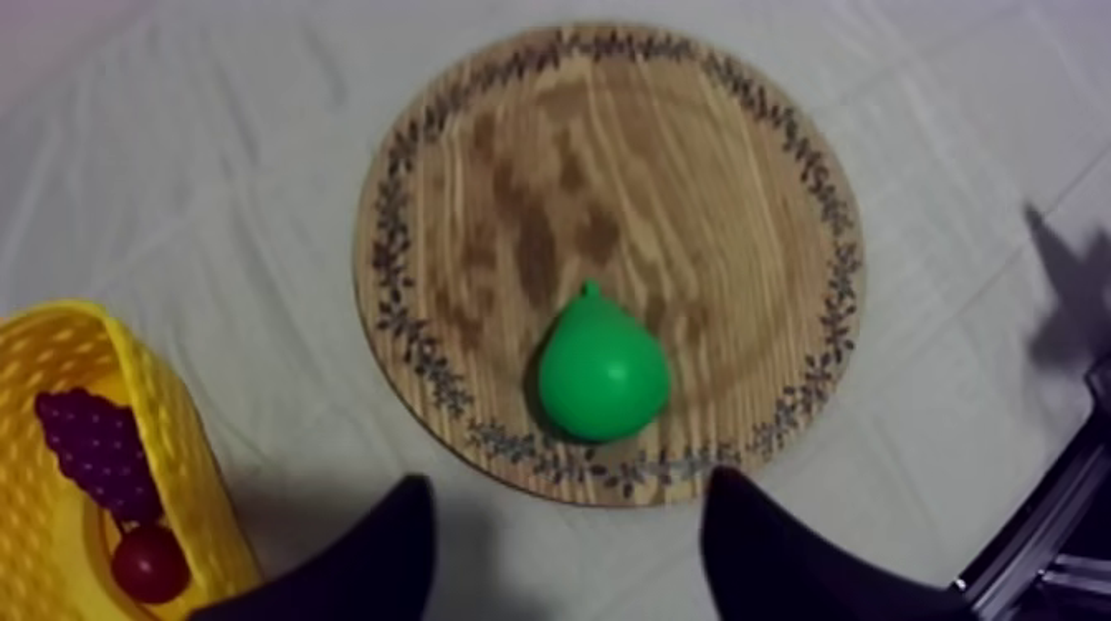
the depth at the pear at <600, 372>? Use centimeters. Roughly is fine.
33 cm or so.

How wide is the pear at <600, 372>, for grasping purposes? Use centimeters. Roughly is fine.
I'd put it at 7 cm.

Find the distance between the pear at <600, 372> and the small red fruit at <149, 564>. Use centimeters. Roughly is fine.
Around 29 cm, point to point.

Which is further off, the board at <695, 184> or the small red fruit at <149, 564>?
The board is more distant.

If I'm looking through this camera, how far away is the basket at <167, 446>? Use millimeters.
Depth: 262 mm.

